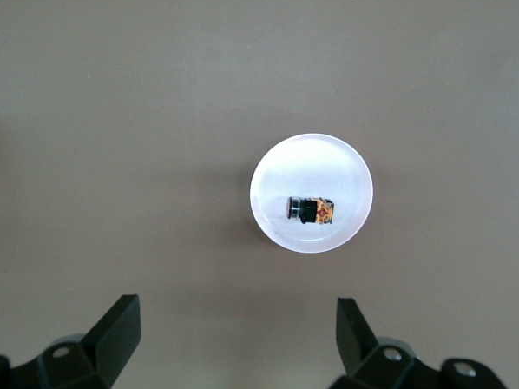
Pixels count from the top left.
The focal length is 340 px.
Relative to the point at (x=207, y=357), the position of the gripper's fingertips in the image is higher.
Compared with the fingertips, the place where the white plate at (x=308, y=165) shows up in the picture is higher.
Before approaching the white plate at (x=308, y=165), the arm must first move 8.3 cm right and 4.7 cm up.
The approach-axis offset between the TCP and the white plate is 35.5 cm.
